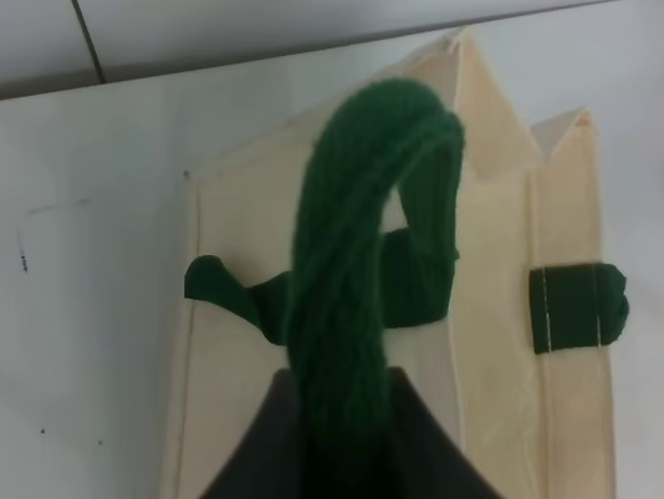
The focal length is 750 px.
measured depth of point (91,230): 48.0 cm
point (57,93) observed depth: 49.8 cm
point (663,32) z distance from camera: 56.5 cm
